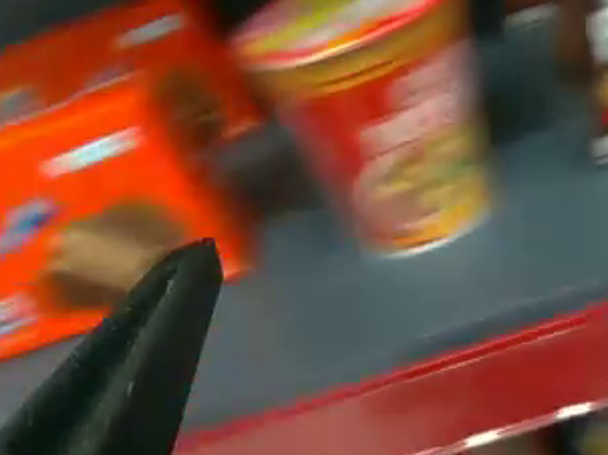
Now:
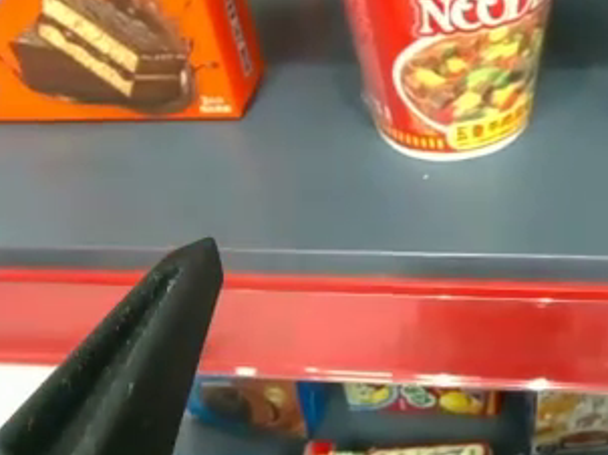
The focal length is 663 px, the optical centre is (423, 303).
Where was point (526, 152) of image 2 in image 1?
[497, 218]
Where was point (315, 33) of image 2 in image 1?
[282, 186]
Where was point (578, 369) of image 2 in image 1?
[604, 385]
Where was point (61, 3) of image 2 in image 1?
[77, 230]
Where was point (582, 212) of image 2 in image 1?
[558, 253]
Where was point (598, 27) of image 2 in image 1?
[517, 102]
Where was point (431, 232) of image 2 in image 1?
[438, 312]
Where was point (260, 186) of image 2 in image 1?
[280, 324]
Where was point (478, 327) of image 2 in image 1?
[505, 378]
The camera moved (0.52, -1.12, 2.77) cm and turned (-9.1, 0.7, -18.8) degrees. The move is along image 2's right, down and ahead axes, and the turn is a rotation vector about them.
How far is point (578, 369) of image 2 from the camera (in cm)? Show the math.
Match in image 1: (604, 385)
Lens distortion: small
With the camera's turn undone = (604, 385) rotated by (9.1, -0.7, 18.8) degrees = (575, 333)
Shift in y = 333 - 369 = -36 px
Pixels from centre = 333 - 303 = 30 px
Depth = (focal length * move down - pixels from centre * move ahead) / shift = (663 * (-1.12) - 30 * 2.77) / (-36) = (-742.56 - 83.1) / (-36) = -825.66 / (-36) = 22.9 cm
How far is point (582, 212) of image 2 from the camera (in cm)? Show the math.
Match in image 1: (558, 253)
Lens distortion: small
With the camera's turn undone = (558, 253) rotated by (9.1, -0.7, 18.8) degrees = (579, 193)
Shift in y = 193 - 212 = -19 px
Pixels from centre = 193 - 303 = -110 px
Depth = (focal length * move down - pixels from centre * move ahead) / shift = (663 * (-1.12) - (-110) * 2.77) / (-19) = (-742.56 - (-304.7)) / (-19) = -437.86 / (-19) = 23.0 cm
